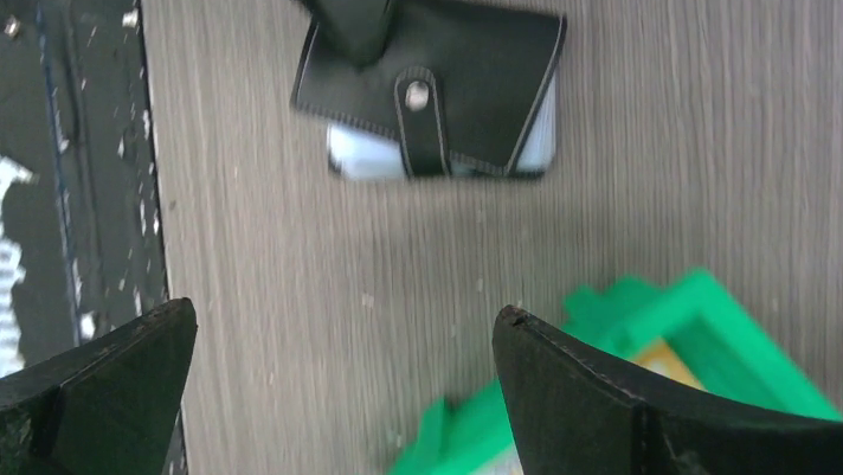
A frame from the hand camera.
From the camera's view, to which side is the gripper displaced from the yellow card near (x=676, y=364), right or left?
Answer:
left
If you were moving the tray near (x=615, y=325) instead, would you move it left or right, as the camera sees it, to put it dead centre?
Answer:
left
Which side of the image is free of the yellow card near (x=676, y=364), left or right?
Answer:
left
If the image is split into two equal columns numbered 0 and 1 from the left, which holds the tray near (x=615, y=325), column 1 or column 0?
Answer:
column 1
